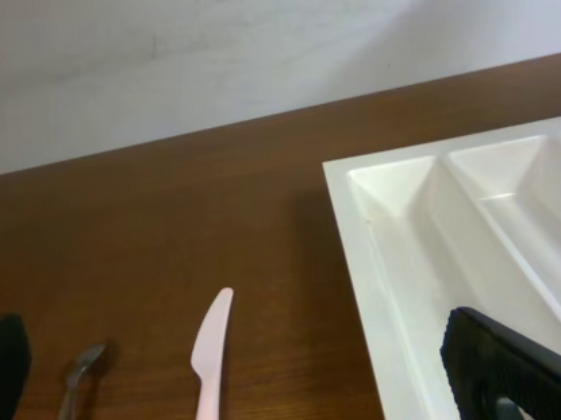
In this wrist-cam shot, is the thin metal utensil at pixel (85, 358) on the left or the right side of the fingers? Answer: left
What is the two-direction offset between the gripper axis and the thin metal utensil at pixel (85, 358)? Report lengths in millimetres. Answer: left by 108 mm / down by 179 mm
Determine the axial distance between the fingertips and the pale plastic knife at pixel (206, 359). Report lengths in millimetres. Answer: 137 mm
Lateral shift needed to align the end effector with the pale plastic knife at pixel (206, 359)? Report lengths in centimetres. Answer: left by 2.2 cm
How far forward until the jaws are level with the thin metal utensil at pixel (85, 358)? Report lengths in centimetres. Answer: 15.0 cm
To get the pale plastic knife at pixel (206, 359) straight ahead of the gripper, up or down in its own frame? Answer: down
